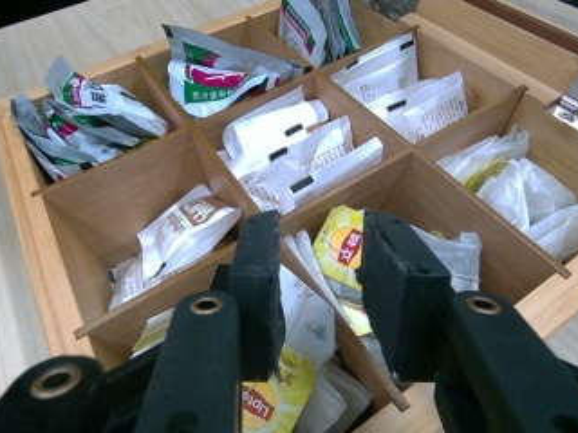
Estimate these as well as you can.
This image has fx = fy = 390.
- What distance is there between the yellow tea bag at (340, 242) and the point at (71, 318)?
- about 9.6 cm
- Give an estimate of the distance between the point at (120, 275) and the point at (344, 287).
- about 11.9 cm
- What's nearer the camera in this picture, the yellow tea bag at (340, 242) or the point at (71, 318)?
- the point at (71, 318)
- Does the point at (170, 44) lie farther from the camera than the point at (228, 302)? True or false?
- true
